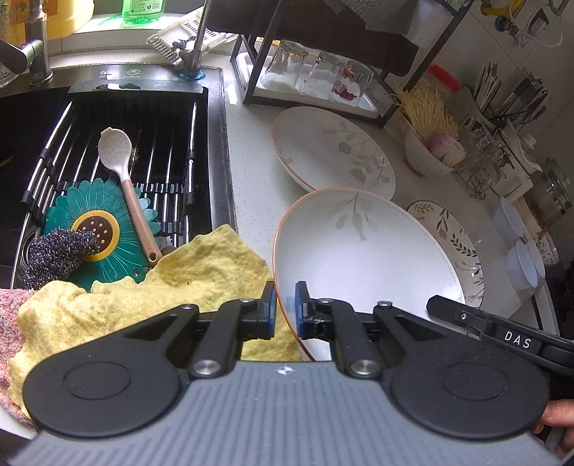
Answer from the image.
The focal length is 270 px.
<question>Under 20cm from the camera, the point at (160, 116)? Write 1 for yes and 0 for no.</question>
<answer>0</answer>
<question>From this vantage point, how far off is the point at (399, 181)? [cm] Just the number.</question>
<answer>41.9</answer>
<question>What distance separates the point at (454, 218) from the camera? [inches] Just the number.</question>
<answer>14.8</answer>
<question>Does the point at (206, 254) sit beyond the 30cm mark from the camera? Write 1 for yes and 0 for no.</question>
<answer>0</answer>
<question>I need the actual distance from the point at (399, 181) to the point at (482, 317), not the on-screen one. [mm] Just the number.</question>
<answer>306</answer>
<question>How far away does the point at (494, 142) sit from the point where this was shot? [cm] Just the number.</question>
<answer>44.8</answer>
